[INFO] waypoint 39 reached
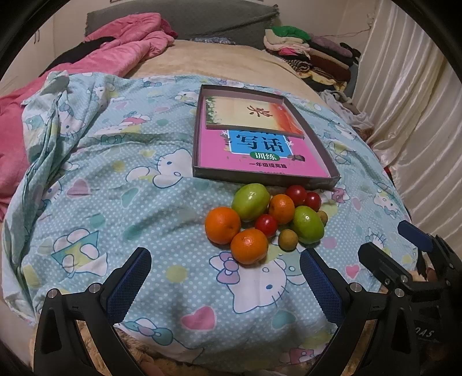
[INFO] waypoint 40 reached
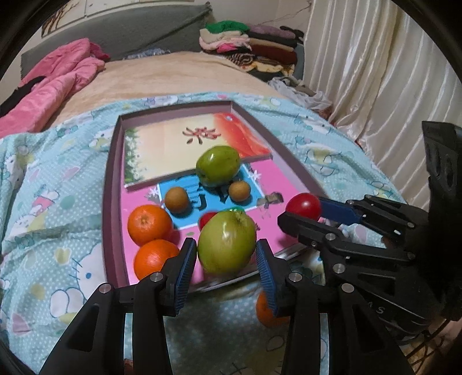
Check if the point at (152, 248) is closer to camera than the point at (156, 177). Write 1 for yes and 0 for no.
1
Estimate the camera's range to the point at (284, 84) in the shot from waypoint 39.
approx. 62.2 centimeters
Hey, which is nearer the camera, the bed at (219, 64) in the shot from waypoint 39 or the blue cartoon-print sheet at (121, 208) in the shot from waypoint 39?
the blue cartoon-print sheet
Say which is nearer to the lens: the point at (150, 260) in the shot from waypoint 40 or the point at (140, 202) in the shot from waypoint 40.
the point at (150, 260) in the shot from waypoint 40
